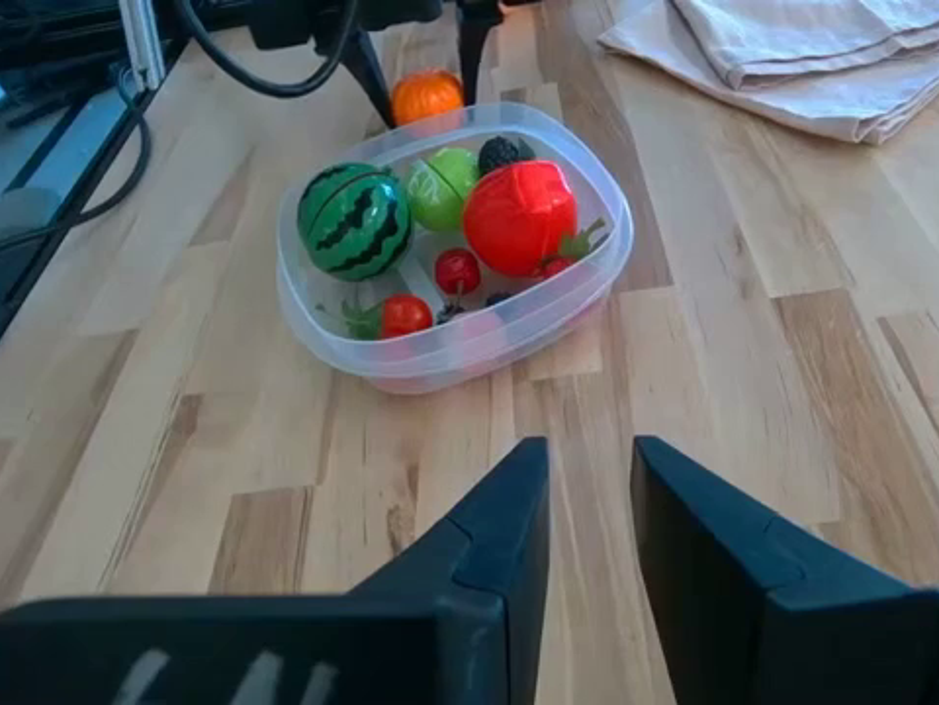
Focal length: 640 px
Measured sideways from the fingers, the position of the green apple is 0.059 metres to the left.
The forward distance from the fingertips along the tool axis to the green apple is 0.233 metres.
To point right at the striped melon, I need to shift 0.098 metres to the left and 0.010 metres up.
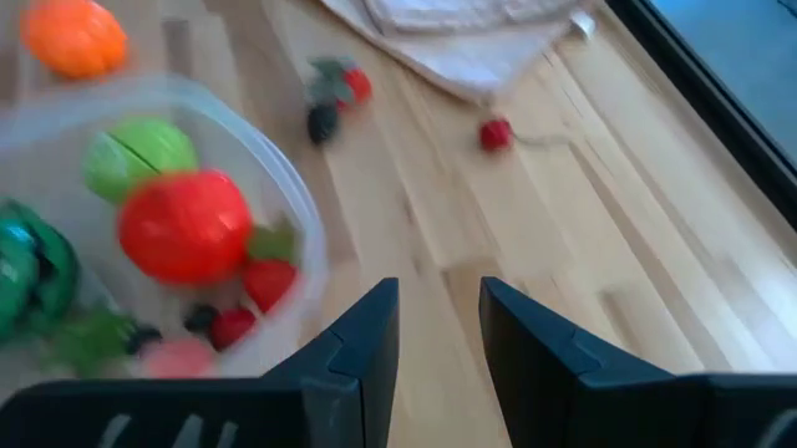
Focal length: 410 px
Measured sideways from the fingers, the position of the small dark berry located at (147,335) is 0.129 metres to the left.
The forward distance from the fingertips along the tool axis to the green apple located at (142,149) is 0.099 metres.
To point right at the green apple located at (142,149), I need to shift 0.139 metres to the left and 0.022 metres up.
